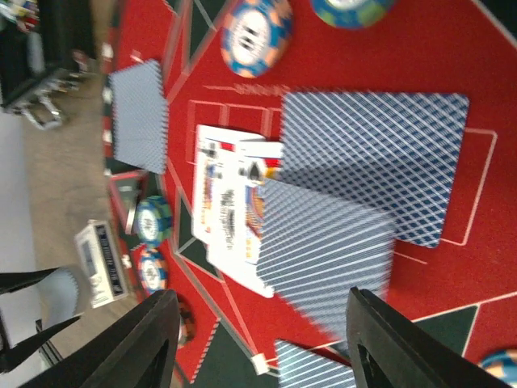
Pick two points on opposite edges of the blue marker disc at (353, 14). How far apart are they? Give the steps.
Actual span ~ 2.8 cm
Opposite edges: (317, 14), (384, 14)
Apparent span = 384 - 317 = 67 px
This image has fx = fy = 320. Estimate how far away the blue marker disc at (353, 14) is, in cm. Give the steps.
Depth = focal length * actual span / apparent span = 320 * 2.8 / 67 = 13.4 cm
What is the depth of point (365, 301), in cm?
8.0
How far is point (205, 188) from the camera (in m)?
0.23
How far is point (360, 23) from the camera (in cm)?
13.3
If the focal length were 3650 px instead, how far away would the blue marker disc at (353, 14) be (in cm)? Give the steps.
Depth = focal length * actual span / apparent span = 3650 * 2.8 / 67 = 152.5 cm
